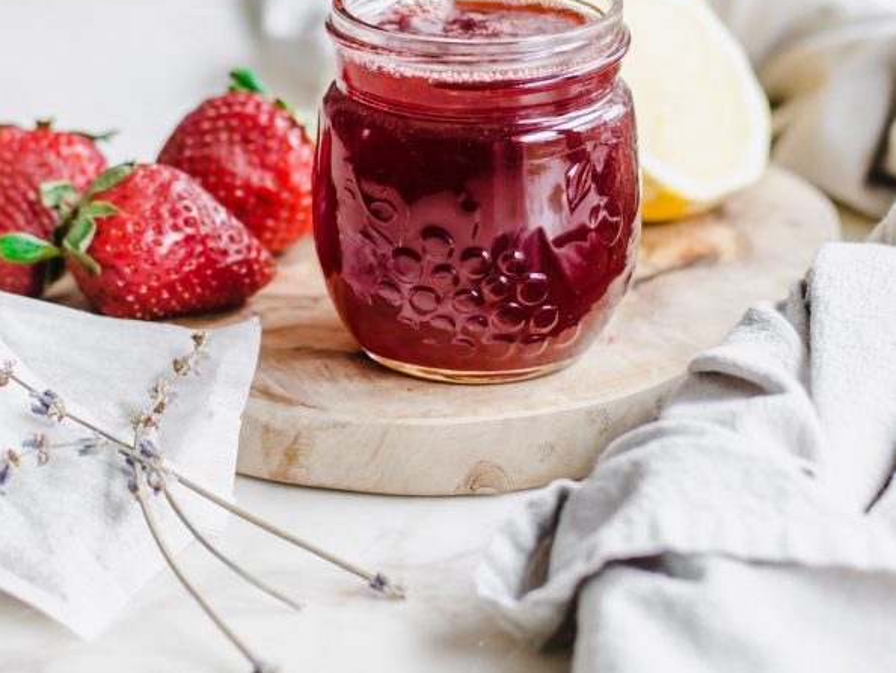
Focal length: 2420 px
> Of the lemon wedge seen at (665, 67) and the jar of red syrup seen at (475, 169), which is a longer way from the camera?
That's the lemon wedge.
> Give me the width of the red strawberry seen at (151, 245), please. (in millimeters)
34 millimeters or so.
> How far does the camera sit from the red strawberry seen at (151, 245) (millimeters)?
I'd say 534 millimeters.
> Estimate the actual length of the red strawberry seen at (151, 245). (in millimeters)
I'd say 60 millimeters.
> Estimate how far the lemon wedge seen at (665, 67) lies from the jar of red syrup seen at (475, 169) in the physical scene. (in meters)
Close to 0.13 meters.
